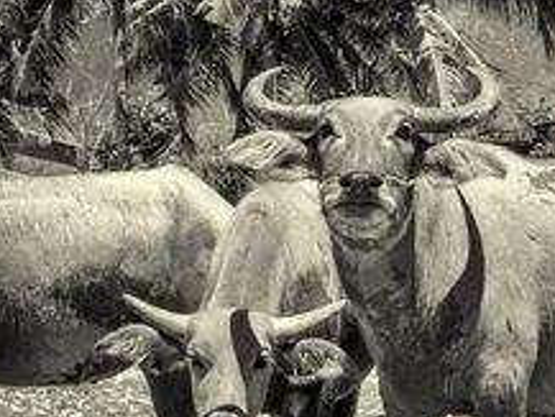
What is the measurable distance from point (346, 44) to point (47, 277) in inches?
1068

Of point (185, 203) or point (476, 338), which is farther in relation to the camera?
point (185, 203)

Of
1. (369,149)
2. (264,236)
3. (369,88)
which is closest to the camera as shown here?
(369,149)

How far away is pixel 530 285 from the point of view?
791cm

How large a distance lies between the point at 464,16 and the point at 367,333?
199ft

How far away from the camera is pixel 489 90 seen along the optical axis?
25.4 feet

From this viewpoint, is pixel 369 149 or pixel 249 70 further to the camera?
pixel 249 70

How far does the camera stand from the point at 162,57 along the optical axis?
38155 millimetres

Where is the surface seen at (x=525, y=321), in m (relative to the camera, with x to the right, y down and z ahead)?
(1.28, 0.58, 7.75)

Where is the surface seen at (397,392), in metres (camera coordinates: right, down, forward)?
(0.62, 0.95, 7.79)

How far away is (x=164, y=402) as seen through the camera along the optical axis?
10266 millimetres

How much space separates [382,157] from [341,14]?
30.4 metres

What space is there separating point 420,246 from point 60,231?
3787 mm

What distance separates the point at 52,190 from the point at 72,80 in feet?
184

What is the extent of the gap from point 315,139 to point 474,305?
1.16m

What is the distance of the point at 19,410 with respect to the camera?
17.6 m

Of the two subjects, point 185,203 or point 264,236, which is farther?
point 185,203

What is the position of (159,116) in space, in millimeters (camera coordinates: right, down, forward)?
(-3270, -2573, 42480)

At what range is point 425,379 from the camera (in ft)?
25.1

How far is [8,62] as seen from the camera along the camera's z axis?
43.0 meters

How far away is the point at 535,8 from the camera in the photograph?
36.3 metres

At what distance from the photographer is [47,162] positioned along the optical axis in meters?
50.1

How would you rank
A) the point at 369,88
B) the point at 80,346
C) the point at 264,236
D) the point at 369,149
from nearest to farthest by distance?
1. the point at 369,149
2. the point at 264,236
3. the point at 80,346
4. the point at 369,88
